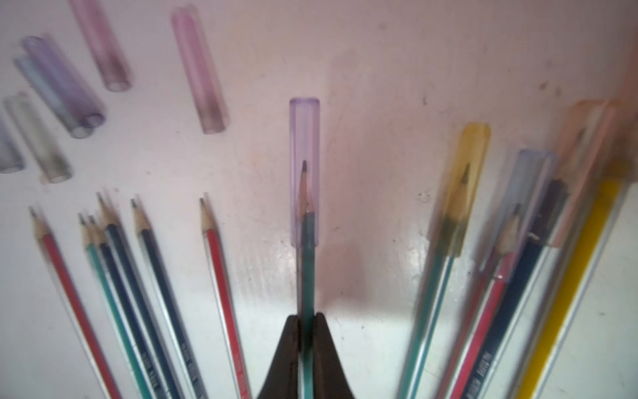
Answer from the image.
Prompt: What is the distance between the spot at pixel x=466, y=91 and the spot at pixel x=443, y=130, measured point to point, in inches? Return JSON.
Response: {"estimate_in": 0.6}

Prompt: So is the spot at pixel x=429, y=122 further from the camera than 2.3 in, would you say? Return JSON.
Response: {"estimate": true}

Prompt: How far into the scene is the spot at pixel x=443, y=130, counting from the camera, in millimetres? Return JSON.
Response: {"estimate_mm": 88}

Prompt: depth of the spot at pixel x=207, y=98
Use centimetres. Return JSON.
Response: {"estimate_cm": 10.4}

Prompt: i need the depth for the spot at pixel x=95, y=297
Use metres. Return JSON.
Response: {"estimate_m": 0.151}

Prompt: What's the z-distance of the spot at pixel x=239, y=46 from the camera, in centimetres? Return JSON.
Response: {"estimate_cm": 9.7}

